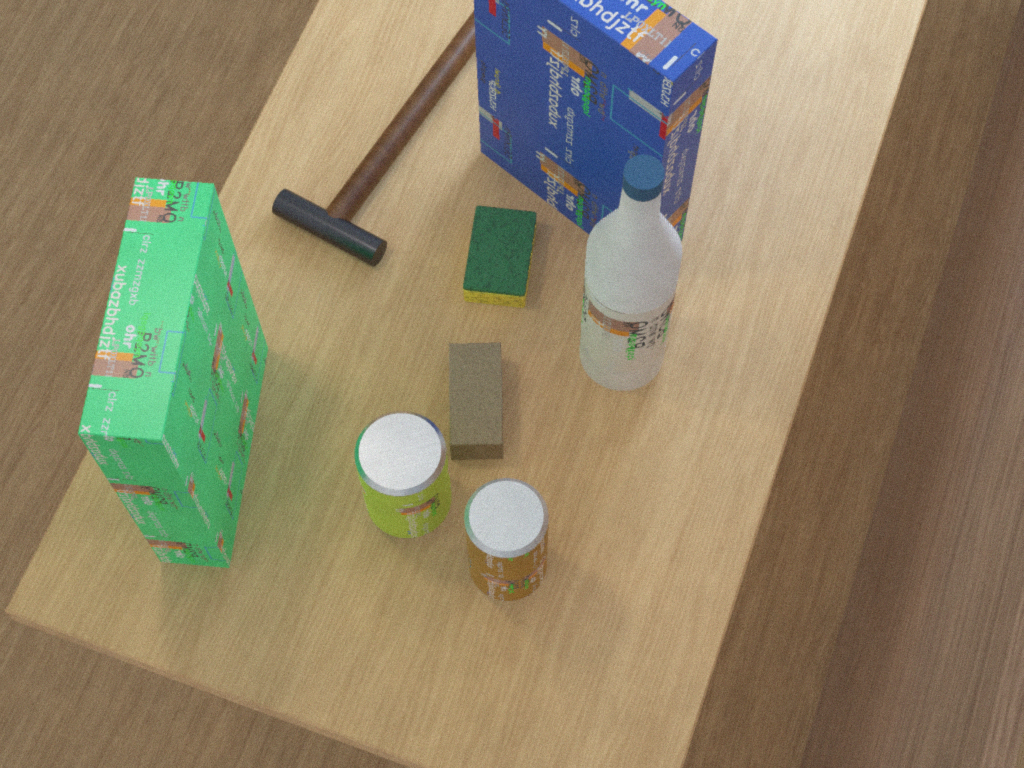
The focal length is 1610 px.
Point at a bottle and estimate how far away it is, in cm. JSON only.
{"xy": [630, 283], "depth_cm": 125.5}
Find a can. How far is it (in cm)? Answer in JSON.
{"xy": [404, 474], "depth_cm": 128.0}
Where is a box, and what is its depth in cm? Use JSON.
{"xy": [177, 374], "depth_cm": 113.7}
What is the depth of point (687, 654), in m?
1.33
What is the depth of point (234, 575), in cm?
136.1
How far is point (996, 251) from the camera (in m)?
1.81
